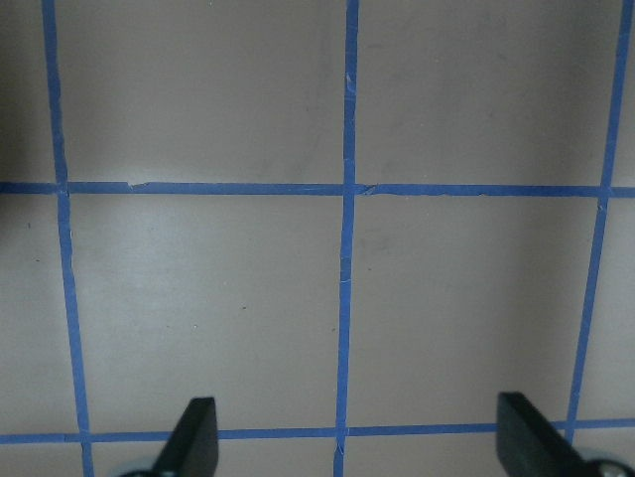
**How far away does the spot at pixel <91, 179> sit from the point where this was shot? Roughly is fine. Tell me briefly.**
Around 409 mm.

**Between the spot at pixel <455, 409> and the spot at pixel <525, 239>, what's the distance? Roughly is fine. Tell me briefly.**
About 189 mm, straight-line.

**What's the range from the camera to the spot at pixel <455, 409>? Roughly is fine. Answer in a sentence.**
I'd estimate 481 mm.

